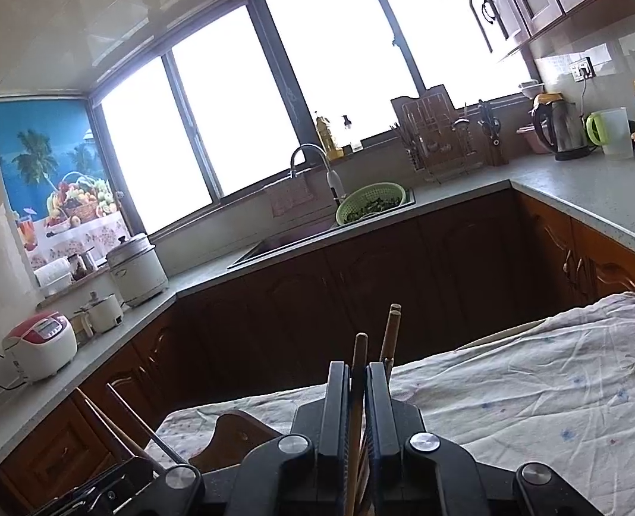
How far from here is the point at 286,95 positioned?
1.916 meters

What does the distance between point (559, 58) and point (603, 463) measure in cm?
175.1

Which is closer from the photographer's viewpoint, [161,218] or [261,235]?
[261,235]

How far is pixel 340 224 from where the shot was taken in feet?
4.972

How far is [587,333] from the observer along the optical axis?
34.5 cm

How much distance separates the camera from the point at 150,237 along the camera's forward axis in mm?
2239

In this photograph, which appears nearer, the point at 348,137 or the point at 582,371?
the point at 582,371

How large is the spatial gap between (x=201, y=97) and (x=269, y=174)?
2.215 feet

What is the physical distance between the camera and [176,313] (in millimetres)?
1511

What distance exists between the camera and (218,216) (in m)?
2.027

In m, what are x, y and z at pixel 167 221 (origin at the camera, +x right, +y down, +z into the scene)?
(-1.007, -0.253, 2.314)

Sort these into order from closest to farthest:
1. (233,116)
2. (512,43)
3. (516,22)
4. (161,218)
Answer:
(516,22) < (512,43) < (233,116) < (161,218)

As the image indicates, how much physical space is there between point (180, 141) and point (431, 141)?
60.01 inches

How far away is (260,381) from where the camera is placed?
1579 mm

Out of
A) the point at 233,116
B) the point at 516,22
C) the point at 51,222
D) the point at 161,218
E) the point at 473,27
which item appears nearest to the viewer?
the point at 516,22

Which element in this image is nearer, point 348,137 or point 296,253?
point 296,253

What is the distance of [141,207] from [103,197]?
0.296 metres

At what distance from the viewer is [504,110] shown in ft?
4.745

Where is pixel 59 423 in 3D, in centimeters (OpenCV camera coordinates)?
(-79.2, 47.3, 81.4)

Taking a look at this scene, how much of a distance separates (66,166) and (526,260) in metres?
2.478

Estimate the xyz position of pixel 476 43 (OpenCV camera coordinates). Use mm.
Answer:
(783, -1123, 1522)

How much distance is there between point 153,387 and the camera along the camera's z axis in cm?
124.0

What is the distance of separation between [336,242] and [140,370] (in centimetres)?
87.7
